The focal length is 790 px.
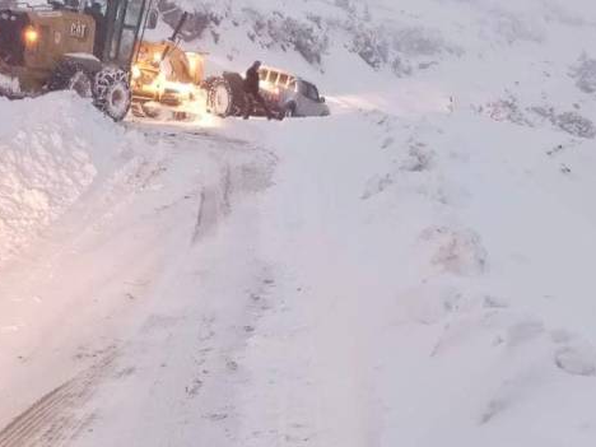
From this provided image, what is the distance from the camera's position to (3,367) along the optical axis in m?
5.66

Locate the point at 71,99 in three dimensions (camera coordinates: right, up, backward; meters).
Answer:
(-3.98, 2.17, -13.84)

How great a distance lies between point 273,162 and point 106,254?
20.1 ft

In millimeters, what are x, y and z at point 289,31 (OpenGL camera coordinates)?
(-539, 12395, -51131)

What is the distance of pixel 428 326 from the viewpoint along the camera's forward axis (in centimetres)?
612

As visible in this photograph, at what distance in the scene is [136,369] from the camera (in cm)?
575

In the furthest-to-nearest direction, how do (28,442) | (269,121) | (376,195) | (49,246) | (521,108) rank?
(521,108) → (269,121) → (376,195) → (49,246) → (28,442)

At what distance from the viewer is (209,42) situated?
44.3 metres

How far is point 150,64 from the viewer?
1999cm

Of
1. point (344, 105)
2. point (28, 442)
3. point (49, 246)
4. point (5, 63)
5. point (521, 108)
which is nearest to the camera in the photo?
point (28, 442)

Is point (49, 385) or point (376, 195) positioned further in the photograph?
point (376, 195)

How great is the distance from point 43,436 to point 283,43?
154 ft

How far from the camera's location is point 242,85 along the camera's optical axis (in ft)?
71.3

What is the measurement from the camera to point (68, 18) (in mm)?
16399

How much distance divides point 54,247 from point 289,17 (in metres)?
46.5

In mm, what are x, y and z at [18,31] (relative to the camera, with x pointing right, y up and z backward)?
(-5530, 3805, -15541)

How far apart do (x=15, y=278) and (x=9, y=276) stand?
0.07m

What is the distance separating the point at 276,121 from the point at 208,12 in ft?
90.3

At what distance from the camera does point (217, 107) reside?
70.6ft

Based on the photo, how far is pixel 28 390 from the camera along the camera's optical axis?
535 cm

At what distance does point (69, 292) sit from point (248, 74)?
50.7ft

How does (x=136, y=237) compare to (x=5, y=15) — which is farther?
(x=5, y=15)

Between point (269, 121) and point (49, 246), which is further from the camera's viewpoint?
point (269, 121)
